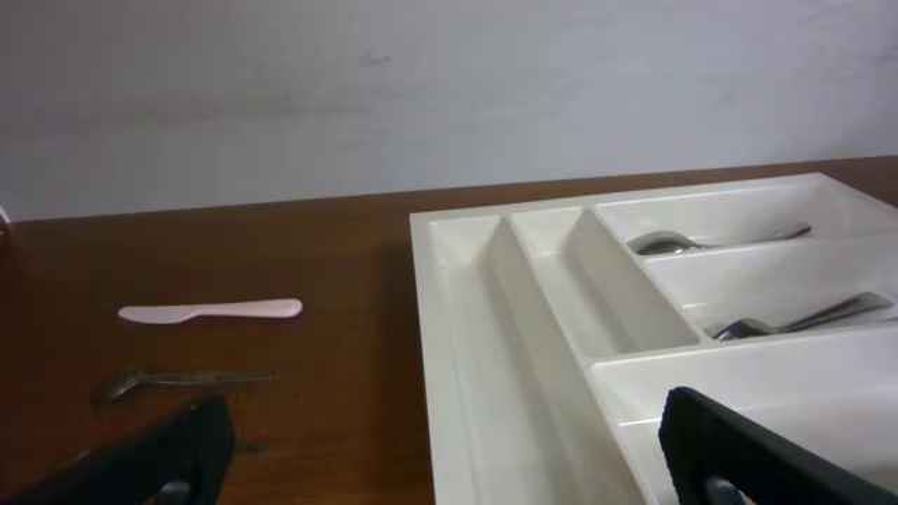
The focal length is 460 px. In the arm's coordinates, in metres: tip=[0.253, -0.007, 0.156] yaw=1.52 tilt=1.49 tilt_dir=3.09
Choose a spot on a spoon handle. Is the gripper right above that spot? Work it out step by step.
Spoon handle: pixel (865, 302)
Going straight down, the gripper lands: below the image
Gap right in the image ≈ 0.333 m
Gap up in the image ≈ 0.231 m
Image right, in the arm's axes = (cos(yaw), sin(yaw)) = (cos(1.52), sin(1.52)) = (0.051, 0.999)
Image up, in the arm's axes = (-sin(yaw), cos(yaw)) = (-0.999, 0.051)
Move = gap right · image right + gap up · image up = 0.333 · (0.051, 0.999) + 0.231 · (-0.999, 0.051) = (-0.214, 0.344) m
Goal = tip + move = (0.253, -0.007) + (-0.214, 0.344) = (0.039, 0.337) m
Length of the move = √((-0.214)² + 0.344²) = 0.405 m
Lined up (within 0.02 m)? 0.405 ≥ 0.02, so no
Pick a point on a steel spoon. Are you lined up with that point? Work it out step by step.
Steel spoon: pixel (135, 378)
Going straight down, the gripper lands: below the image
Gap right in the image ≈ -0.245 m
Gap up in the image ≈ 0.182 m
Image right, in the arm's axes = (cos(yaw), sin(yaw)) = (cos(1.52), sin(1.52)) = (0.051, 0.999)
Image up, in the arm's axes = (-sin(yaw), cos(yaw)) = (-0.999, 0.051)
Move = gap right · image right + gap up · image up = -0.245 · (0.051, 0.999) + 0.182 · (-0.999, 0.051) = (-0.194, -0.235) m
Goal = tip + move = (0.253, -0.007) + (-0.194, -0.235) = (0.059, -0.242) m
Length of the move = √((-0.194)² + (-0.235)²) = 0.305 m
Lined up (within 0.02 m)? 0.305 ≥ 0.02, so no
